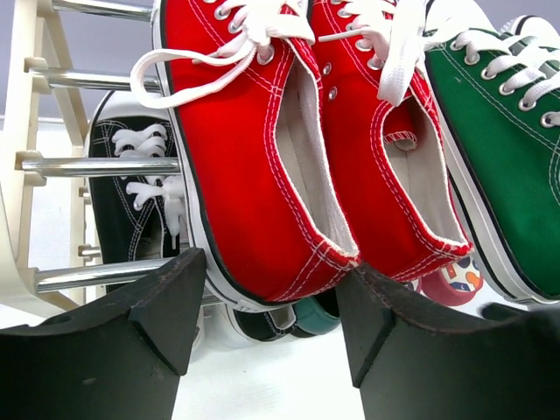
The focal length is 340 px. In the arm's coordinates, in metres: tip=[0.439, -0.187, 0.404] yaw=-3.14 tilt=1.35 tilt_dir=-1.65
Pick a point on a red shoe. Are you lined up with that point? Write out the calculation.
Red shoe: at (269, 225)
Where the gripper would land if it went straight down: (269, 252)
Offset right in the image ~ -0.007 m
Offset up in the image ~ 0.003 m
Image right, in the arm's axes = (cos(yaw), sin(yaw)) = (cos(-3.14), sin(-3.14)) = (-1.000, -0.002)
Image up, in the arm's axes = (-sin(yaw), cos(yaw)) = (0.002, -1.000)
Move = offset right * image right + offset up * image up = -0.007 * (-1.000, -0.002) + 0.003 * (0.002, -1.000) = (0.007, -0.003) m
New position = tip + move = (0.439, -0.187) + (0.007, -0.003) = (0.446, -0.190) m
Distance to move = sqrt(0.007**2 + (-0.003)**2) = 0.008 m
Lined up (within 0.02 m)? 0.008 < 0.02, so yes
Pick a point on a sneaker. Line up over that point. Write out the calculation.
Sneaker: at (500, 130)
Where the gripper would land if it went straight down: (269, 252)
Offset right in the image ~ 0.151 m
Offset up in the image ~ 0.096 m
Image right, in the arm's axes = (cos(yaw), sin(yaw)) = (cos(-3.14), sin(-3.14)) = (-1.000, -0.002)
Image up, in the arm's axes = (-sin(yaw), cos(yaw)) = (0.002, -1.000)
Move = offset right * image right + offset up * image up = 0.151 * (-1.000, -0.002) + 0.096 * (0.002, -1.000) = (-0.151, -0.096) m
New position = tip + move = (0.439, -0.187) + (-0.151, -0.096) = (0.288, -0.283) m
Distance to move = sqrt((-0.151)**2 + (-0.096)**2) = 0.179 m
Already lined up (within 0.02 m)? 0.179 >= 0.02, so no
